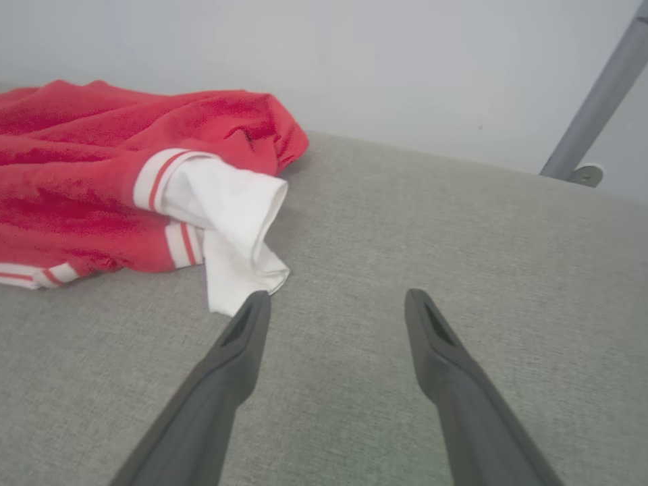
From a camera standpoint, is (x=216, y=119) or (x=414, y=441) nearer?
(x=414, y=441)

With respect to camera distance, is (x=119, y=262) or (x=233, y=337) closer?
(x=233, y=337)

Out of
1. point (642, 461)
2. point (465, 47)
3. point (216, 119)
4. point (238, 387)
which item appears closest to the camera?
point (238, 387)

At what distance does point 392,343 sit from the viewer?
193mm

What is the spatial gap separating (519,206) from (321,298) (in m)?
0.19

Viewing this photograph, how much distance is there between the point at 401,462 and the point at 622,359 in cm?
15.2

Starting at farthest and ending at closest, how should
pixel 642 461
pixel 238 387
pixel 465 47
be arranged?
pixel 465 47, pixel 642 461, pixel 238 387

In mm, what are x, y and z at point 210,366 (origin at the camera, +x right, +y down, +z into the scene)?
(-26, 28, 76)

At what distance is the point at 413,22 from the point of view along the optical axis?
365mm

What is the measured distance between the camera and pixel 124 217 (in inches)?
8.70

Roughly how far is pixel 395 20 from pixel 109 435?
44.6 centimetres

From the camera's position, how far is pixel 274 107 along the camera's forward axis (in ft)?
0.94

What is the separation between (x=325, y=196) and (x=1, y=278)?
9.03 inches

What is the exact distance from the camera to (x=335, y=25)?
1.272 ft

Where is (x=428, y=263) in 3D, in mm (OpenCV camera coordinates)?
(72, 14, 229)

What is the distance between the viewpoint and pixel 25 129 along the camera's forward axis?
296 mm

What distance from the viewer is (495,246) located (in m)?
0.24

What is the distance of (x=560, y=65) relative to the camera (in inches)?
14.07

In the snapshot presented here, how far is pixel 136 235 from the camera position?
21.8cm

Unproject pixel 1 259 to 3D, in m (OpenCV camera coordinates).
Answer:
(-0.214, 0.011, 0.216)

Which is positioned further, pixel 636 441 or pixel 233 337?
pixel 636 441

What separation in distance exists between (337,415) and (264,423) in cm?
3.8

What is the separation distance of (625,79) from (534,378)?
435mm
